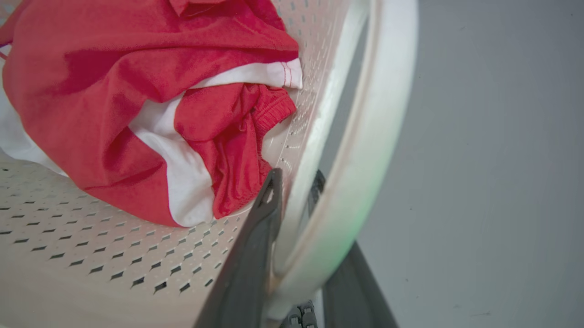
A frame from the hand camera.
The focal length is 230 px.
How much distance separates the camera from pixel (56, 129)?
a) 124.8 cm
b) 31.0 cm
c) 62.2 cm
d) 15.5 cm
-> d
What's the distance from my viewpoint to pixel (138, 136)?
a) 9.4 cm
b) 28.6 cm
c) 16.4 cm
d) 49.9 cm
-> c
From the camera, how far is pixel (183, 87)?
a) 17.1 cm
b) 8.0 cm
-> a
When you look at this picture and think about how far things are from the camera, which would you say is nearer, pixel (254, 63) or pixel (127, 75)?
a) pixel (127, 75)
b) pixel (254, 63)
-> a
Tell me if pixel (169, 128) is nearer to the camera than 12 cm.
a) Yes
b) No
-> b
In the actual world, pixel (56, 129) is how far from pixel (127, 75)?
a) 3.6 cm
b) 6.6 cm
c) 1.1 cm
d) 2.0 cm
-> b
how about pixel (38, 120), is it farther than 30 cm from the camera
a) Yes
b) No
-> b
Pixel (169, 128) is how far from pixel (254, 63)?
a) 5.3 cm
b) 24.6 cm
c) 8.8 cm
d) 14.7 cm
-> c
